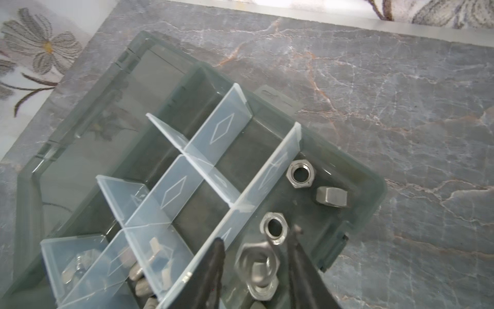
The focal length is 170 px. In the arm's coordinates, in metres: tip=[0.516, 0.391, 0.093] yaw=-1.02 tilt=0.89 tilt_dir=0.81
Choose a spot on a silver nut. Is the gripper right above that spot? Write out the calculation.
Silver nut: at (307, 174)
Spot straight below the gripper: (274, 240)
Offset right in the image ≈ 0.034 m
Offset up in the image ≈ 0.053 m
Image right, in the arm's axes = (cos(yaw), sin(yaw)) = (cos(-1.02), sin(-1.02)) = (0.523, -0.852)
Image up, in the arm's axes = (-sin(yaw), cos(yaw)) = (0.852, 0.523)
Move = offset right * image right + offset up * image up = 0.034 * (0.523, -0.852) + 0.053 * (0.852, 0.523) = (0.063, -0.001) m
New position = tip + move = (0.516, 0.391) + (0.063, -0.001) = (0.579, 0.390) m
Distance to move = sqrt(0.063^2 + (-0.001)^2) = 0.063 m
Lined up (within 0.02 m)? 0.063 >= 0.02, so no
